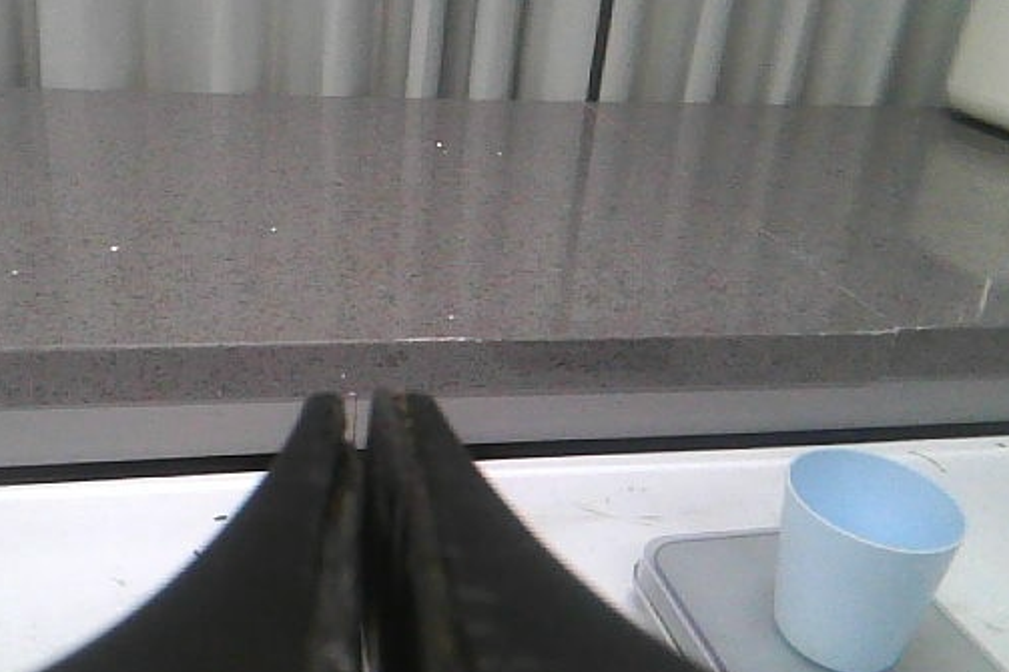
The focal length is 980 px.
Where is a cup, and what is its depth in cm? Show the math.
Position in the image: (865, 558)
Edge pixels: (829, 668), (889, 460)
Size in the image = √((889 - 829)² + (668 - 460)²) = 216 px
Physical size ≈ 10.2 cm
Depth = focal length · physical size / size in the image = 980 · 10.2 / 216 = 46.3 cm
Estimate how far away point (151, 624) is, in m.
0.07
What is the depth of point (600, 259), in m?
0.76
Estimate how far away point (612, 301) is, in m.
0.69
